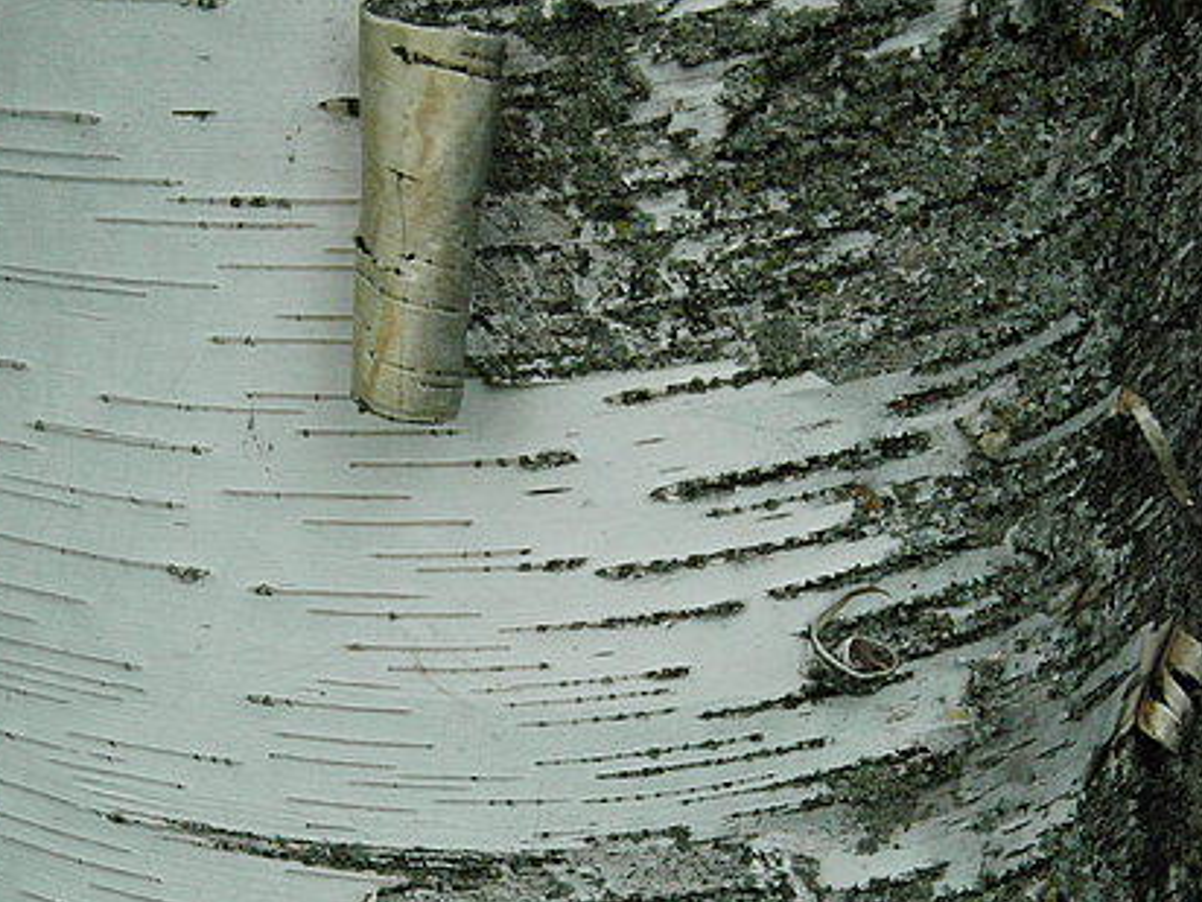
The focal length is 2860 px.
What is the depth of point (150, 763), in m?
0.661
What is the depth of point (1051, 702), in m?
0.662
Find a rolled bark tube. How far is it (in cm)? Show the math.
Position in the image: (418, 208)
Endpoints: (406, 418), (430, 27)
Size in pixels = √((430 - 406)² + (418 - 27)²) = 392 px
Physical size ≈ 8.0 cm
Depth = focal length × physical size / size in pixels = 2860 × 8.0 / 392 = 58.4 cm
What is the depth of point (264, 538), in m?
0.632
